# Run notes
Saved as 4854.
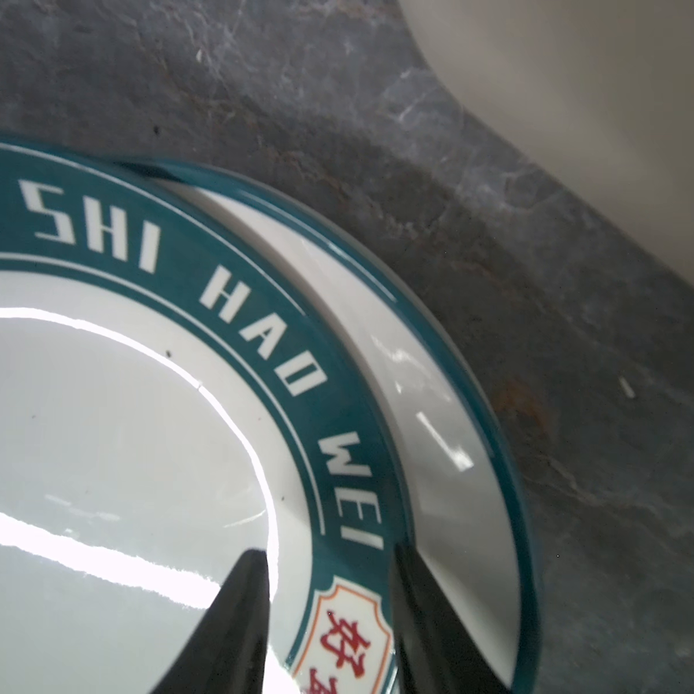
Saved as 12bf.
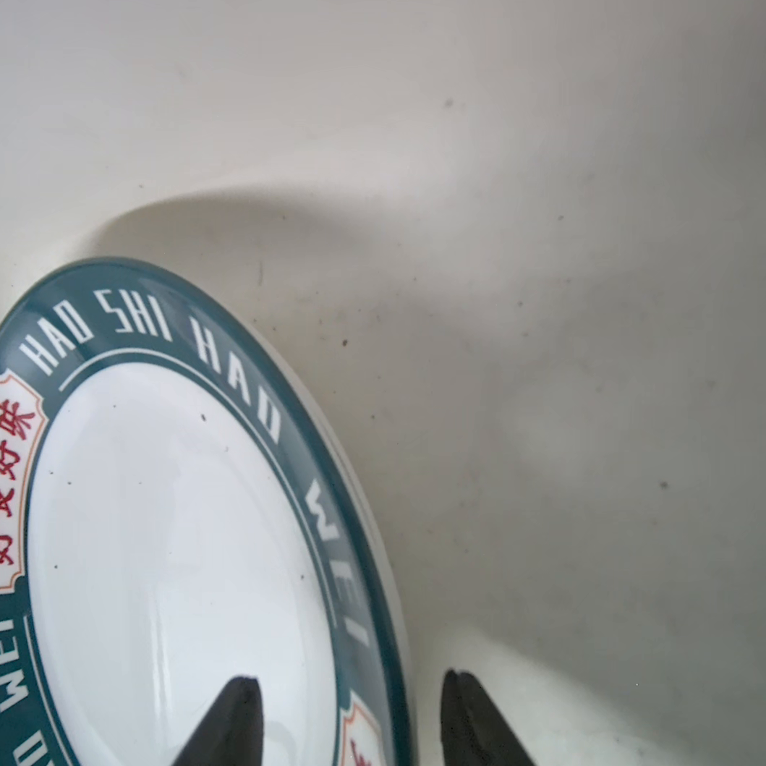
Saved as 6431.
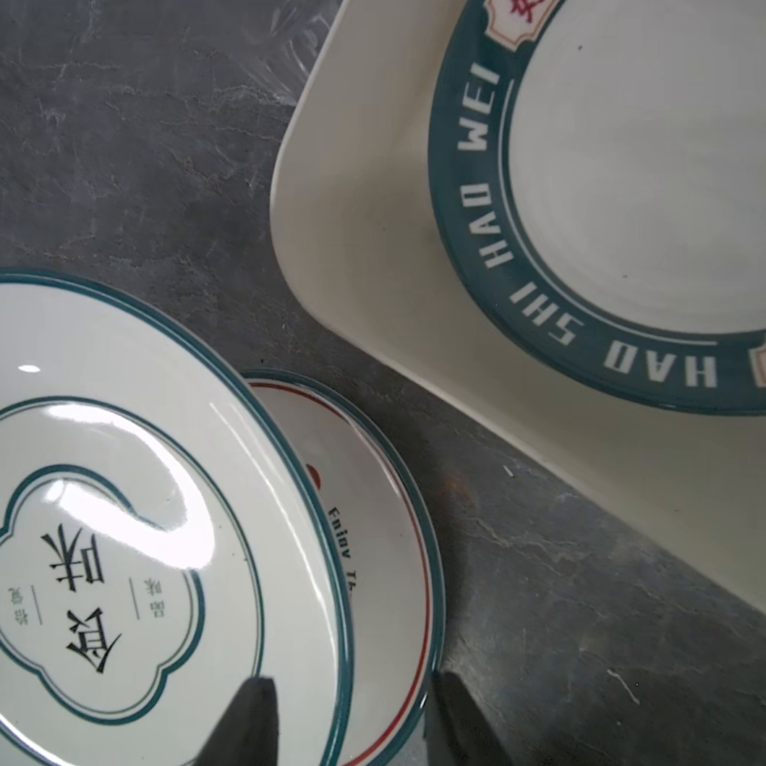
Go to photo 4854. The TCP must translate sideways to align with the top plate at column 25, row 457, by 0.088 m to the left.
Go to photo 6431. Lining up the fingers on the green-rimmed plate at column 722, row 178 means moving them 0.133 m to the right and 0.082 m up.
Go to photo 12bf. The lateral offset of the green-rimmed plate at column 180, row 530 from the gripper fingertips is 0.048 m to the left.
